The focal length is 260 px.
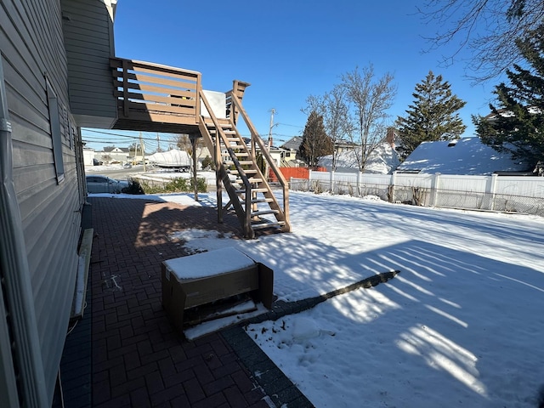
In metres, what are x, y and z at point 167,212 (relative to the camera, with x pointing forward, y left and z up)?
(7.82, 3.09, -0.26)

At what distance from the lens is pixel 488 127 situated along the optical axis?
16.1 metres

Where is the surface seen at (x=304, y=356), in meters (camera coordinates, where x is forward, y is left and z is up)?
(2.29, -0.28, -1.32)

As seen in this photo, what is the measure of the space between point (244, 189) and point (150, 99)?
3.51 metres

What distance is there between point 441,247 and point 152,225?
6.33 meters

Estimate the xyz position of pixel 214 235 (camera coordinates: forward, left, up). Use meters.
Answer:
(5.64, 1.23, -0.68)

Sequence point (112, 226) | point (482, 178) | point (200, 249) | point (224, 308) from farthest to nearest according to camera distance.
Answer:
1. point (482, 178)
2. point (112, 226)
3. point (200, 249)
4. point (224, 308)

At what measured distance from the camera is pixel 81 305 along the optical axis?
2771 millimetres

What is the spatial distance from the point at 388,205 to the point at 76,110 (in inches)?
465

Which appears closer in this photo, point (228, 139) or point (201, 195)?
point (228, 139)

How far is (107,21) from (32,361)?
7655 millimetres

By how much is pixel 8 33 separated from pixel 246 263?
2393 mm

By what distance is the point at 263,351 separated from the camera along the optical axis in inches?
91.0

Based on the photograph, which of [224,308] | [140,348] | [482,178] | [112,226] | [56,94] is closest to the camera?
[140,348]

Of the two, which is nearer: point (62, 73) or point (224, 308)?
point (224, 308)

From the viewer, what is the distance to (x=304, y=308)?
9.81 feet

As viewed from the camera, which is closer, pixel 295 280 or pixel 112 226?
pixel 295 280

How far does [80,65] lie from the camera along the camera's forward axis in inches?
235

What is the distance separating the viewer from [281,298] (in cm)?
312

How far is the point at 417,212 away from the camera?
9.99 metres

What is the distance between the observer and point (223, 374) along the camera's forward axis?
6.70ft

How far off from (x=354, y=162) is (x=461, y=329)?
2553cm

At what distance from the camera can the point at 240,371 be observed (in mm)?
2076
